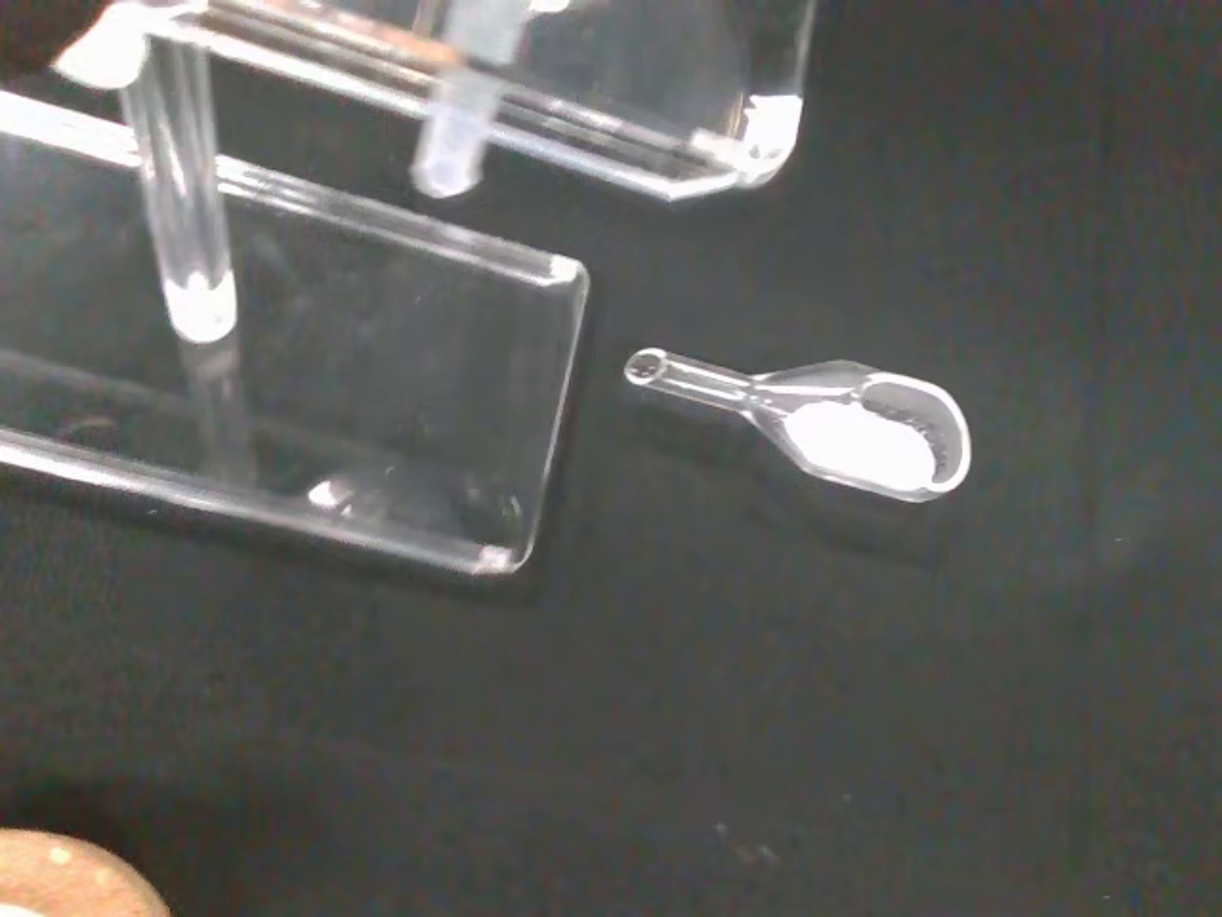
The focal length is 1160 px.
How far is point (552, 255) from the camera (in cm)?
34.9
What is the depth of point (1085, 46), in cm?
43.3
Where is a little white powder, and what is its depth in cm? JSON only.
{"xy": [850, 440], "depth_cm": 34.9}
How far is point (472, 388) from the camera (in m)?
0.33
